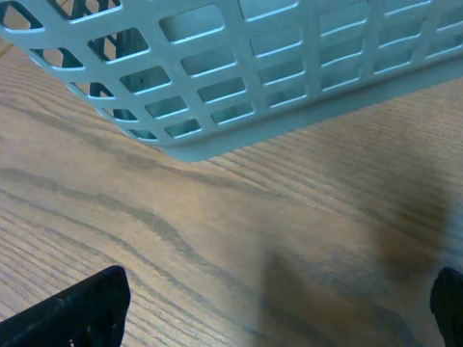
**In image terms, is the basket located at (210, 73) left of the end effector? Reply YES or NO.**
YES.

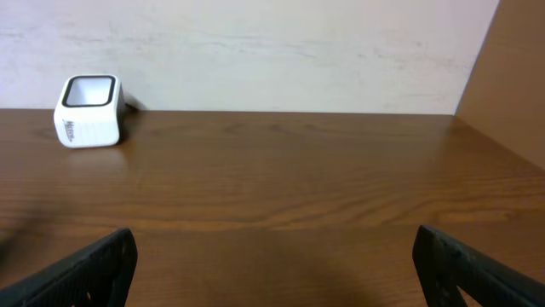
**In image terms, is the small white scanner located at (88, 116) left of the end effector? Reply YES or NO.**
YES.

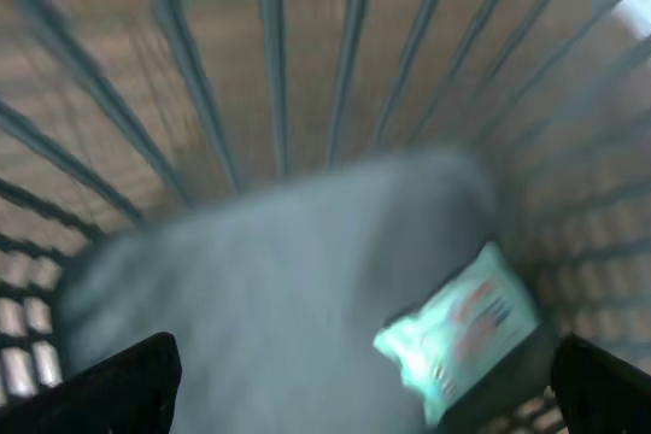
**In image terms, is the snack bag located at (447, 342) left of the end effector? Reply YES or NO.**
NO.

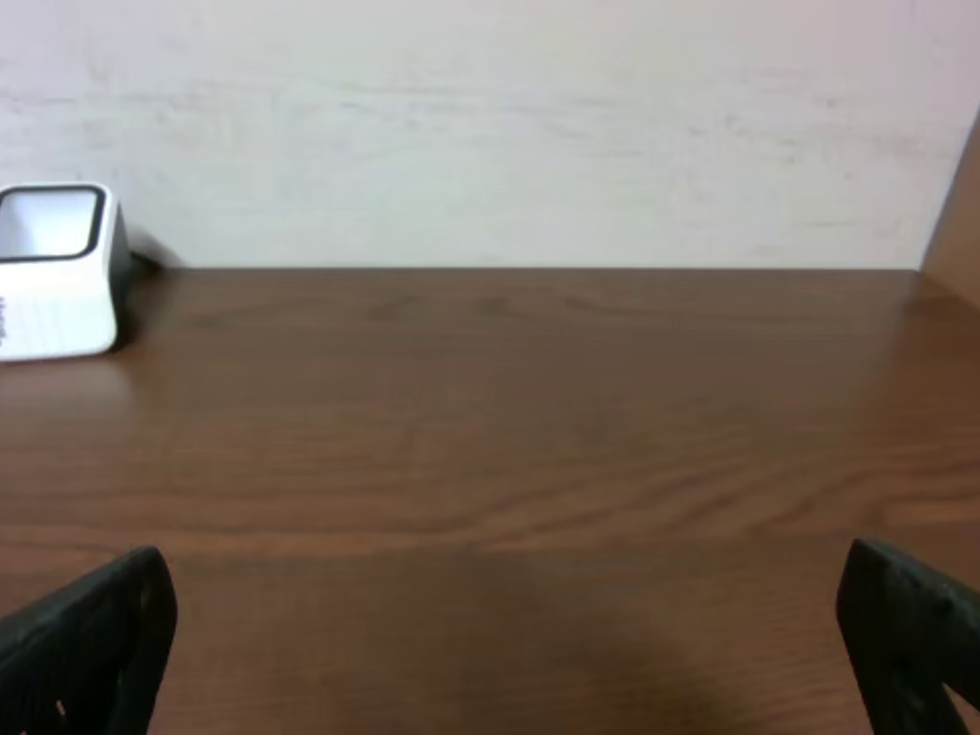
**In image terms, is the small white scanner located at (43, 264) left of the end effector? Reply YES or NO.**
YES.

